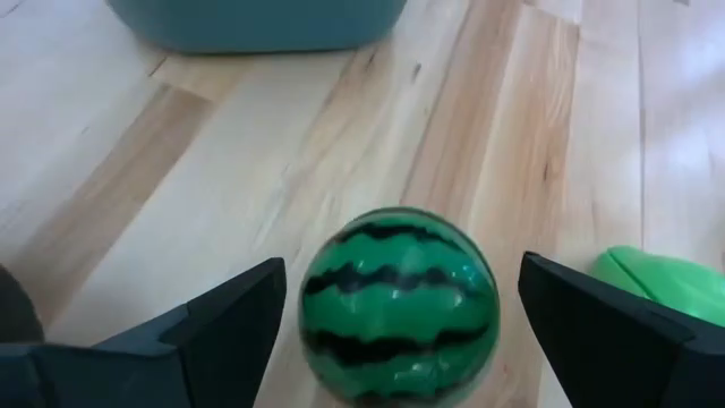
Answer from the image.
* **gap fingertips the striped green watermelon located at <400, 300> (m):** 0.02
